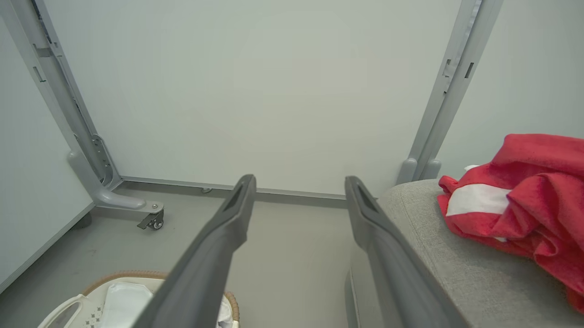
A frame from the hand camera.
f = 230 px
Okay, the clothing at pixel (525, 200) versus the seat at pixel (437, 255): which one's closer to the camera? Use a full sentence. Out of the clothing at pixel (525, 200) and the seat at pixel (437, 255), closest to the camera is the clothing.
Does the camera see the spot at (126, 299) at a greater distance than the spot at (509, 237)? Yep.
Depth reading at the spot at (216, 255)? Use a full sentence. Measured from the camera, the spot at (216, 255) is 70 mm away.
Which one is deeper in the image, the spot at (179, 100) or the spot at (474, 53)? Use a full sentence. Depth comparison of the spot at (474, 53) and the spot at (179, 100): the farther is the spot at (179, 100).
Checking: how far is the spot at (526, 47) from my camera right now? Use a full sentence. The spot at (526, 47) lies at roughly 465 mm from the camera.
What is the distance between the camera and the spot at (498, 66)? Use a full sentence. The spot at (498, 66) is at a depth of 493 mm.
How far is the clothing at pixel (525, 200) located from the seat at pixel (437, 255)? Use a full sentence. The estimated distance from the seat at pixel (437, 255) to the clothing at pixel (525, 200) is 114 mm.
